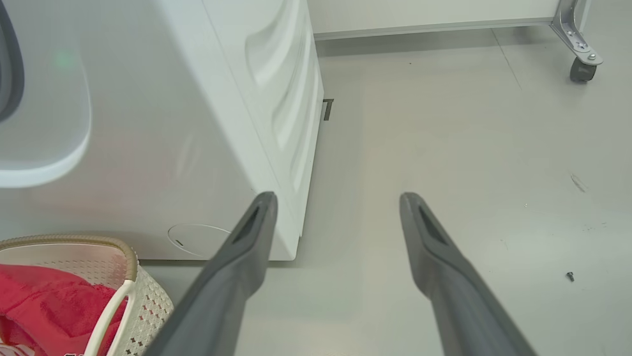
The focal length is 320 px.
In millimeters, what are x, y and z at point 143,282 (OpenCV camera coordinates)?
(-213, 128, 376)

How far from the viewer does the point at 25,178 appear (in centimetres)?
36.5

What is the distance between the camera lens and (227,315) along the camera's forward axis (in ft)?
0.221

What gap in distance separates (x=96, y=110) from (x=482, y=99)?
2.390ft

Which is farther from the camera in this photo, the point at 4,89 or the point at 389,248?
the point at 389,248

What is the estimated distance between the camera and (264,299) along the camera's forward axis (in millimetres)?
472

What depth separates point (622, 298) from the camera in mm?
389

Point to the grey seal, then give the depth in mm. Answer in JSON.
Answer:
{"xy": [6, 65], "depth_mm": 264}

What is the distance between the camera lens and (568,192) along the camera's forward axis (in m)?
0.515

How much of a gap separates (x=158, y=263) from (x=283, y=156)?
0.305 meters

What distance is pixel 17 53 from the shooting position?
258 millimetres

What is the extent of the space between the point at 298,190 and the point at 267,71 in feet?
0.624

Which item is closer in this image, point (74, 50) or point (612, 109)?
point (74, 50)

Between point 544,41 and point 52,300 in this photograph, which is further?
point 544,41

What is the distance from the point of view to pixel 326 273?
0.486 metres

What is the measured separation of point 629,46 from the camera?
0.760m

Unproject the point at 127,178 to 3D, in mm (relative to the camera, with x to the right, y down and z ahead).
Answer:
(-204, 0, 337)

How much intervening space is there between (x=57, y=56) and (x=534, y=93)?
0.832m
